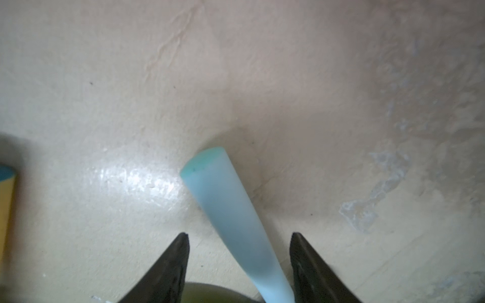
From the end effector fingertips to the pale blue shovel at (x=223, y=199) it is 3 centimetres.
